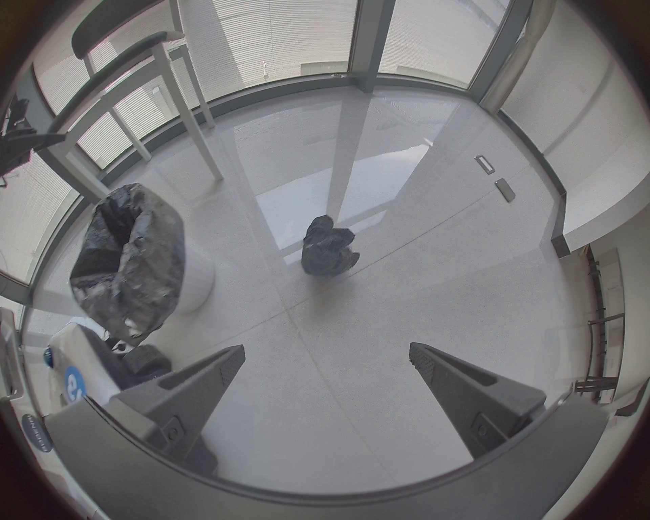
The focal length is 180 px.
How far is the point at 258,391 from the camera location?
320 mm

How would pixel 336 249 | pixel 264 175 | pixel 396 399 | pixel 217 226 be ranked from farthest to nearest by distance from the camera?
pixel 264 175 > pixel 217 226 > pixel 396 399 > pixel 336 249

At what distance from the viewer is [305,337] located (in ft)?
1.202

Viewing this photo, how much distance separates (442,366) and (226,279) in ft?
1.445

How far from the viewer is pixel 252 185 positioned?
48.0cm

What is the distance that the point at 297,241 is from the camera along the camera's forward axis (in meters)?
0.434

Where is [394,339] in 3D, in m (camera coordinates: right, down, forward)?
(0.165, 0.186, 0.374)

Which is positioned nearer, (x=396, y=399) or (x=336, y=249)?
(x=336, y=249)

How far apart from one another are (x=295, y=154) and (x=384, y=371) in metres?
0.672

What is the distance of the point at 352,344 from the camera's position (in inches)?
14.44

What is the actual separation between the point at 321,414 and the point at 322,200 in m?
0.534

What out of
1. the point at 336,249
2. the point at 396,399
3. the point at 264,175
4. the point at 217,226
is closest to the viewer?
the point at 336,249

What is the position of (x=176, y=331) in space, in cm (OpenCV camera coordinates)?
(-37.3, 17.8, 34.1)

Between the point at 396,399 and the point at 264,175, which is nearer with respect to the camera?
the point at 396,399

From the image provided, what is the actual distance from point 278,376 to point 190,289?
26.0cm

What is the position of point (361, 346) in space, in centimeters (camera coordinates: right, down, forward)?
(8.2, 19.3, 36.7)

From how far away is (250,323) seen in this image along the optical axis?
367 millimetres

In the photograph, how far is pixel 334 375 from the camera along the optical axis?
0.344 metres

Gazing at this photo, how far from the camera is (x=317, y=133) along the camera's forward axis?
1.864 ft

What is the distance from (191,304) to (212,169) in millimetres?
386

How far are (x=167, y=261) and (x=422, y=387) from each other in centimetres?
57.2

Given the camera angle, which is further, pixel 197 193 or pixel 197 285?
pixel 197 193

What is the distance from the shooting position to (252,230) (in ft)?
1.430
